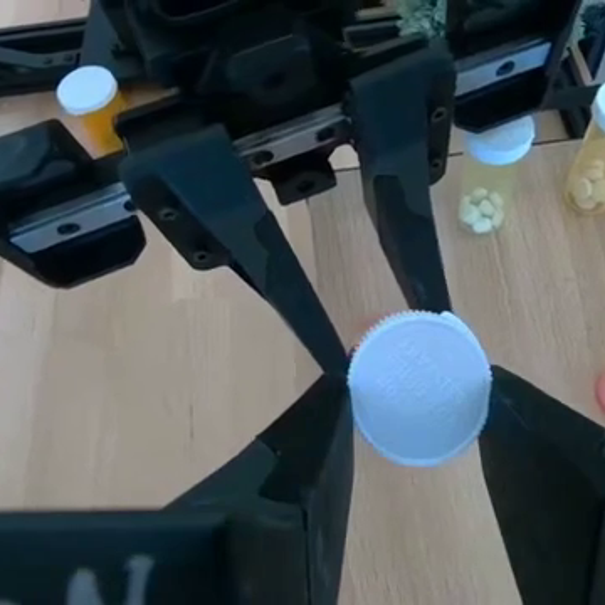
true width of the medicine bottle at (498, 145) ... 0.9 in
est. distance the white cap at (419, 377) to the medicine bottle at (498, 145) ... 5.3 in
more distant: the medicine bottle at (498, 145) or the white cap at (419, 377) ... the medicine bottle
